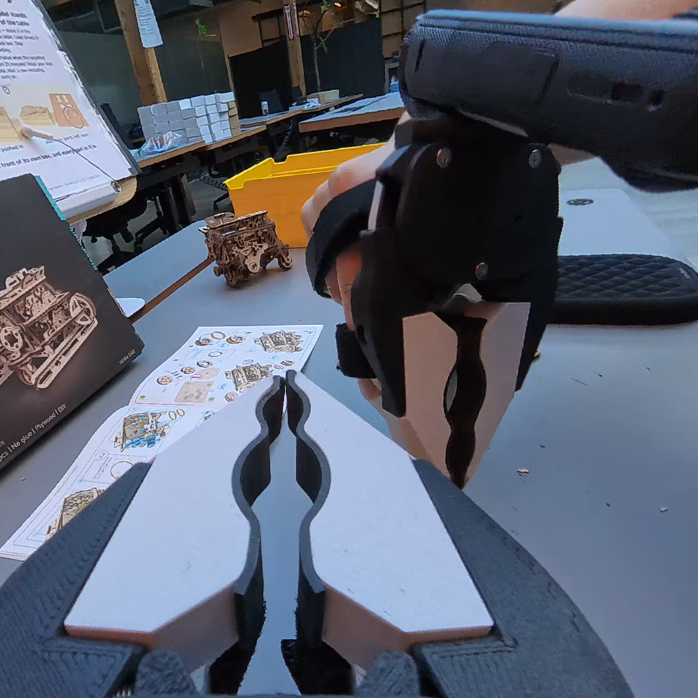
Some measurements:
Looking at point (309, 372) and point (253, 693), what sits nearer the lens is point (253, 693).
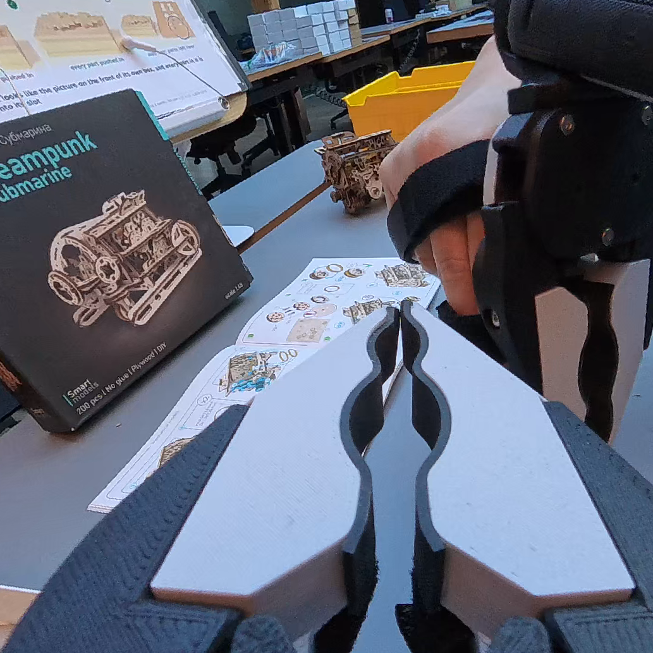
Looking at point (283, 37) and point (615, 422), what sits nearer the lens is point (615, 422).
